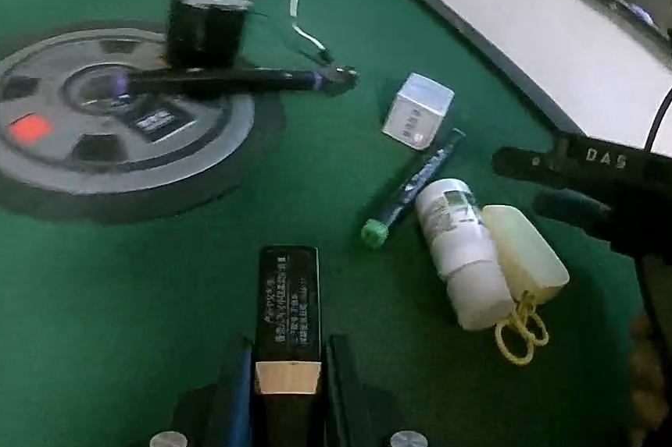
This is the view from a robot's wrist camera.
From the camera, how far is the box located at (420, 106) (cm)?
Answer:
30.6 cm.
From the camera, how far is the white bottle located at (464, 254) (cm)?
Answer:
22.1 cm.
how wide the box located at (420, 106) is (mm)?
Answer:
36 mm.
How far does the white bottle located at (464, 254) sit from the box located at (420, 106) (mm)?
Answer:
129 mm.
